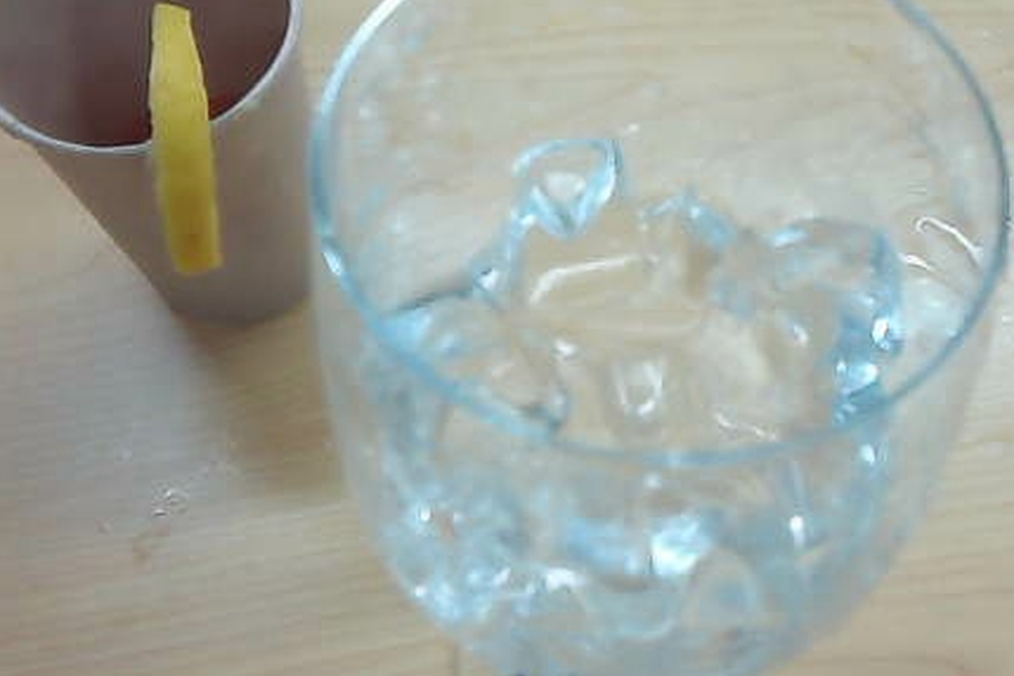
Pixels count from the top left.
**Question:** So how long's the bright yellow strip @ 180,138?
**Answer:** Roughly 5.4 cm.

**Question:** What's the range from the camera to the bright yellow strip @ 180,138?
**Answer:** Around 20.0 cm.

